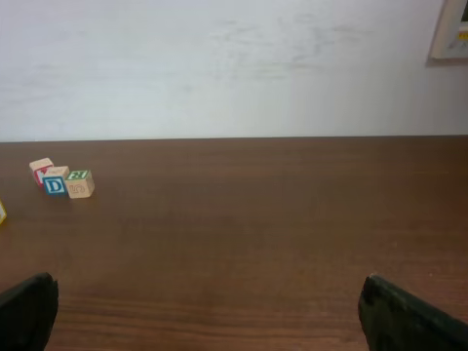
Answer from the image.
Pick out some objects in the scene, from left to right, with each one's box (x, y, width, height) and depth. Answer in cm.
wooden alphabet block: [29, 158, 25, 29]; 48.4 cm
wooden alphabet block: [43, 166, 26, 30]; 46.2 cm
wooden alphabet block: [65, 171, 30, 28]; 44.9 cm

